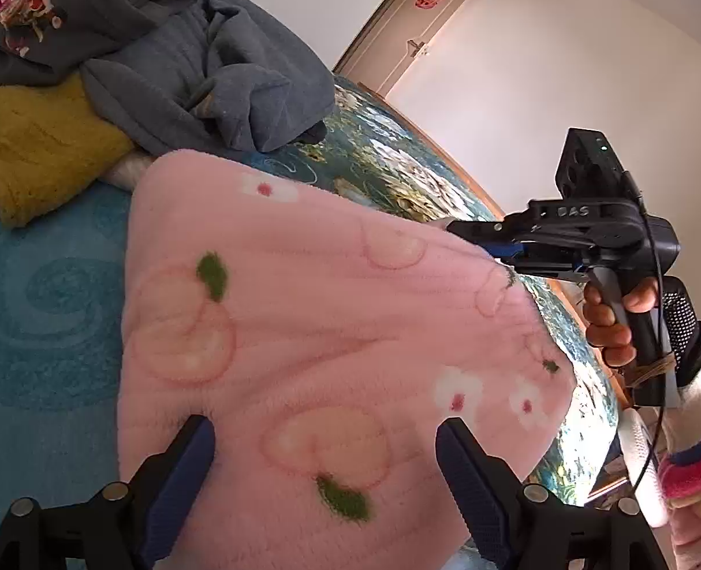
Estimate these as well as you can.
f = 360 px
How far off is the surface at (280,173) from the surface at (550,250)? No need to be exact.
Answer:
Around 29 centimeters
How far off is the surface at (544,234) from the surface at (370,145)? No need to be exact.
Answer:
Around 58 centimeters
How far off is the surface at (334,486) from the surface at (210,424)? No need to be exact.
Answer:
Around 5 centimeters
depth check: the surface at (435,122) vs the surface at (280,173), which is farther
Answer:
The surface at (435,122)
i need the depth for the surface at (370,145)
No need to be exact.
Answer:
Around 72 centimeters
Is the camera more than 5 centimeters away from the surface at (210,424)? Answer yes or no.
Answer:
Yes
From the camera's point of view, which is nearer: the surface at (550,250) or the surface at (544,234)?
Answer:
The surface at (544,234)
